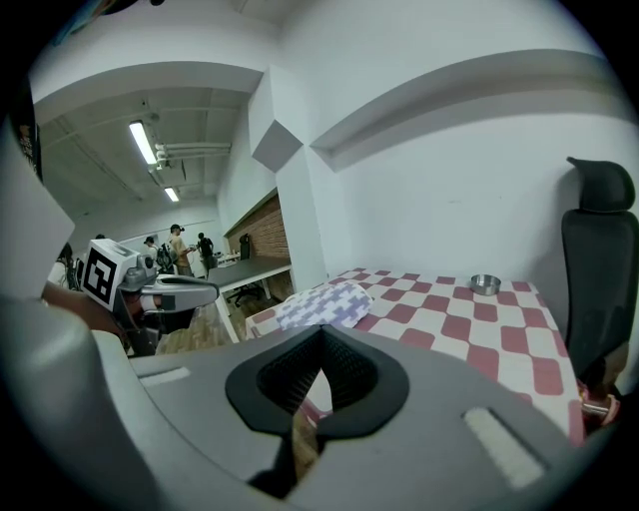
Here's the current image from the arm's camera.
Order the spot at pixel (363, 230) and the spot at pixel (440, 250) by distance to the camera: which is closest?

the spot at pixel (440, 250)

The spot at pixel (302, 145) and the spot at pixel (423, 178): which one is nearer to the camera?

the spot at pixel (423, 178)

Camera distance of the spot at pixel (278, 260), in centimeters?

165.9 centimetres

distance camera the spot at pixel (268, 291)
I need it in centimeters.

242.3 centimetres

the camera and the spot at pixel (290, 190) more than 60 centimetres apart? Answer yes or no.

yes

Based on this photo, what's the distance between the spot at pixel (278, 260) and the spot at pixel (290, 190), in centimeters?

94.2 centimetres

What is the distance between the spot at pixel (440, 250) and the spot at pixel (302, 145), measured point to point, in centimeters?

85.2 centimetres

